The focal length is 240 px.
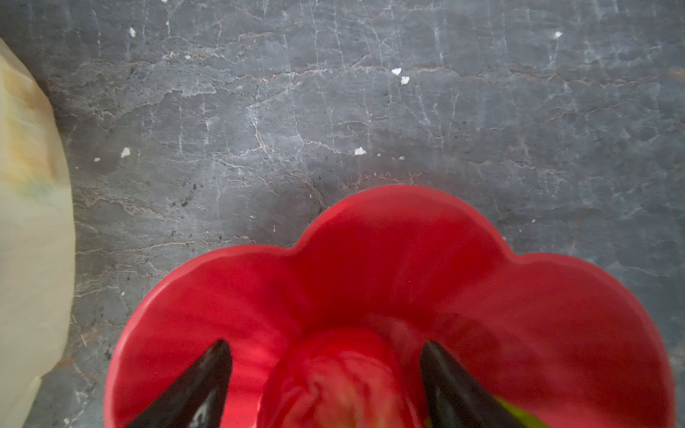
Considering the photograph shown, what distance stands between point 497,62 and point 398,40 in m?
0.065

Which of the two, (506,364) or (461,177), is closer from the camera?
(506,364)

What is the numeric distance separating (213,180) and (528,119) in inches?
7.87

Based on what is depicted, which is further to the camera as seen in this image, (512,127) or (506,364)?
(512,127)

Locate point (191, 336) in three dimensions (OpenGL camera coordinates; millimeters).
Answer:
(-55, -46, -97)

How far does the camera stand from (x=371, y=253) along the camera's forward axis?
0.103m

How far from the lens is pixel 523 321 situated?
0.352 ft

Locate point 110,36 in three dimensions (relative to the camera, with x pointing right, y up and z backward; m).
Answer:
(-0.132, 0.101, -0.145)

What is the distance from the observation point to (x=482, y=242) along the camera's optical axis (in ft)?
0.313

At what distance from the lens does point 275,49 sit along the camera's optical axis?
149 mm

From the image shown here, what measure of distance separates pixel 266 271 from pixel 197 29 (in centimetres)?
15.0

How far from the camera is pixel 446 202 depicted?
0.093m

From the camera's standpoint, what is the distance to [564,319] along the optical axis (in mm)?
103

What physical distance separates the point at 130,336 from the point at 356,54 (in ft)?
0.573

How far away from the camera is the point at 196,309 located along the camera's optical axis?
0.311 feet

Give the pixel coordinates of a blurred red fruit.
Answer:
(334, 381)

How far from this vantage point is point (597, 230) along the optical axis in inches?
5.89

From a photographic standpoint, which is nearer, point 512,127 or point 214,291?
point 214,291
